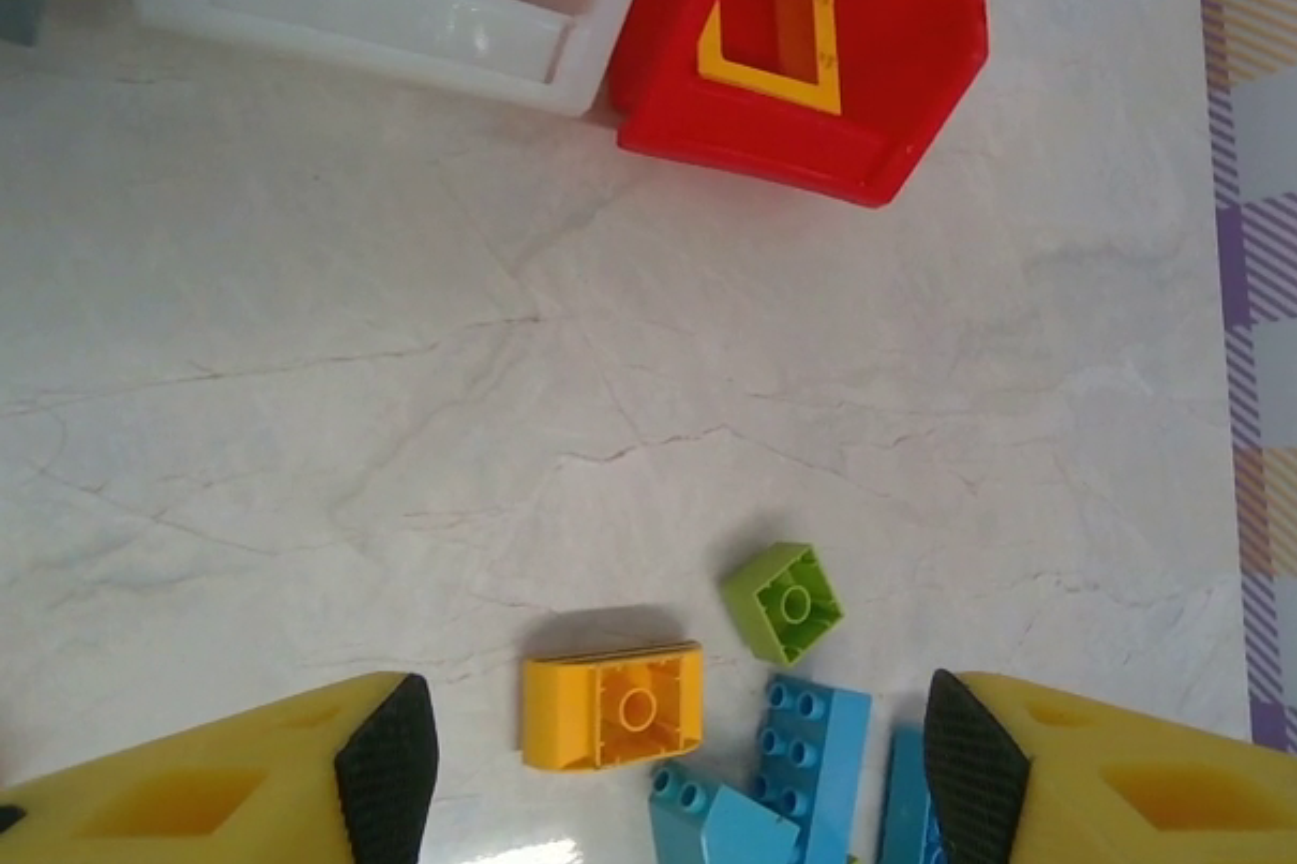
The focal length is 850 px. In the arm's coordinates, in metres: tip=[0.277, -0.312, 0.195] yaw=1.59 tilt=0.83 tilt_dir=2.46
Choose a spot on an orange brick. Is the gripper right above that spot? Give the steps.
Orange brick: at (614, 706)
Going straight down, the gripper lands at: (317, 604)
Gap right in the image ~ 0.083 m
Gap up in the image ~ -0.034 m
Image right, in the arm's axes = (cos(yaw), sin(yaw)) = (cos(1.59), sin(1.59)) = (-0.019, 1.000)
Image up, in the arm's axes = (-sin(yaw), cos(yaw)) = (-1.000, -0.019)
Move = gap right * image right + gap up * image up = 0.083 * (-0.019, 1.000) + (-0.034) * (-1.000, -0.019) = (0.032, 0.084) m
Goal = tip + move = (0.277, -0.312) + (0.032, 0.084) = (0.309, -0.228) m
Distance to move = sqrt(0.032**2 + 0.084**2) = 0.090 m
Lined up (within 0.02 m)? 0.090 >= 0.02, so no
